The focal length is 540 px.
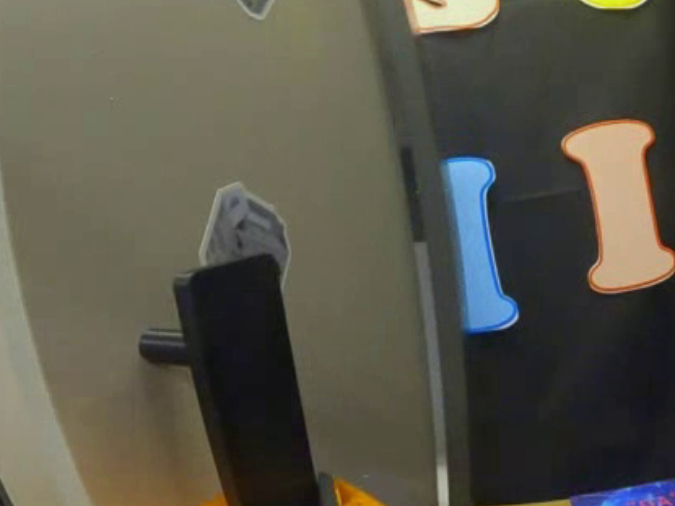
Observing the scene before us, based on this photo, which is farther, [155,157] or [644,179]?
[644,179]

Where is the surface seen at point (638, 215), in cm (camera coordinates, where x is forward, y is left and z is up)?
(68.2, -44.7, 6.5)

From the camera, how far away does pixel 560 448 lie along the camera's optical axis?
2.357 ft

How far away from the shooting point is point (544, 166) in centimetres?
69.9

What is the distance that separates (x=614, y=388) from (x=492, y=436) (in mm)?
210

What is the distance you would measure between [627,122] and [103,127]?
2.481ft

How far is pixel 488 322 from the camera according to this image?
0.72m

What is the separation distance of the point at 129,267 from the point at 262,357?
2.02 inches

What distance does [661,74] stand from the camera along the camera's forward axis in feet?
2.16

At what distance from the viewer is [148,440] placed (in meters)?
0.14

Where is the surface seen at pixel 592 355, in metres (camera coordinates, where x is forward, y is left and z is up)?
(0.705, -0.386, -0.170)

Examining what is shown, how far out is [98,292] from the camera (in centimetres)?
13.5

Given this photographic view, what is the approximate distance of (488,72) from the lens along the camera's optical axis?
27.67 inches

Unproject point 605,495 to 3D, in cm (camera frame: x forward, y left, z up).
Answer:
(47.8, -31.2, -30.6)

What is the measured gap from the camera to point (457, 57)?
2.325 ft

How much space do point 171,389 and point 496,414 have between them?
2.263 feet

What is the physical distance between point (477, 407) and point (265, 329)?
2.258 ft

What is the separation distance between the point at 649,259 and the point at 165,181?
749 mm

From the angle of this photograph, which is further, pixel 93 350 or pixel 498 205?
pixel 498 205

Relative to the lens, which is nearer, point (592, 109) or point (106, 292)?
point (106, 292)

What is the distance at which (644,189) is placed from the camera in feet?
2.22
